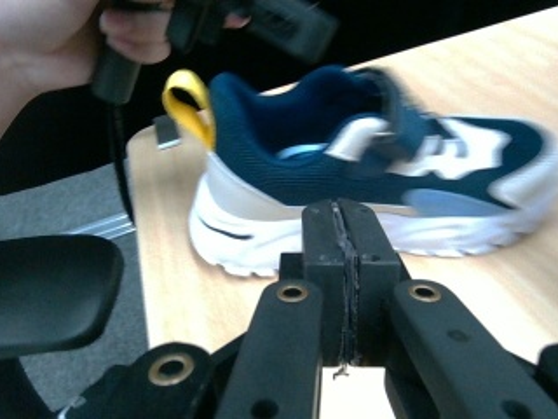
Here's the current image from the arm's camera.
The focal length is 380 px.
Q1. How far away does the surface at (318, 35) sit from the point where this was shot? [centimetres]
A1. 19.3cm.

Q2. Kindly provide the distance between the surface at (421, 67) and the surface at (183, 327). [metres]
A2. 0.328m.

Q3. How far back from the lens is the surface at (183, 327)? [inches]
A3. 8.4in.

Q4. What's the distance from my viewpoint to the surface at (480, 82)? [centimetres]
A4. 33.9cm.

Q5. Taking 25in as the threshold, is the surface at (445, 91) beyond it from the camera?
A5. No.

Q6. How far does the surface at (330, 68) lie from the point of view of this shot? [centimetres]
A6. 20.3cm.

